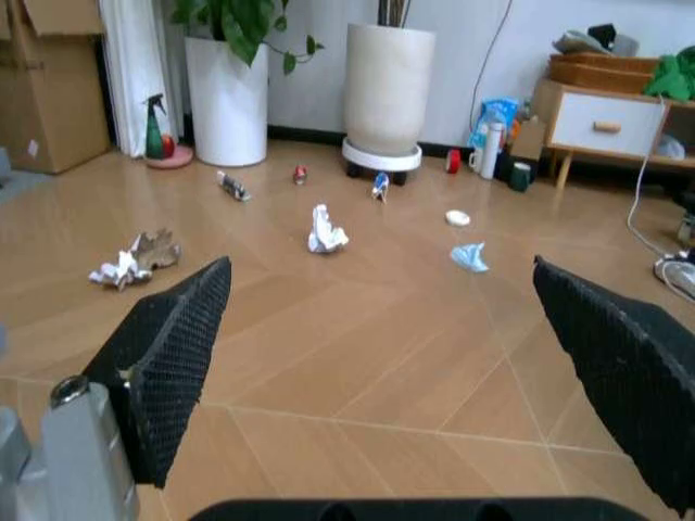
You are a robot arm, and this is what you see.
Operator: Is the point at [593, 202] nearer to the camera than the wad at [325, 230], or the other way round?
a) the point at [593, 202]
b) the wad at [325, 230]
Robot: b
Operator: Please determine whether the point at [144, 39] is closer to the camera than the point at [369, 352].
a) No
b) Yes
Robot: a
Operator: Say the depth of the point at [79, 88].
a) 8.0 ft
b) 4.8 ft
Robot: b
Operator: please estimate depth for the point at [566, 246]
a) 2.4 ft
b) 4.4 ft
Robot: b
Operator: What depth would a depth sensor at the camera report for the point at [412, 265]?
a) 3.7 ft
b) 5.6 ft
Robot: a
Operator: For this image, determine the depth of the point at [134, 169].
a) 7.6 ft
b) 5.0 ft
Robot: b
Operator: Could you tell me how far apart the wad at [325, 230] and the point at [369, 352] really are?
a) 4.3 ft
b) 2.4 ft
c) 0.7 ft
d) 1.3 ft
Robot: d
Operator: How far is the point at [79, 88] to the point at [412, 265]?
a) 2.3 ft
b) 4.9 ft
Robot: b
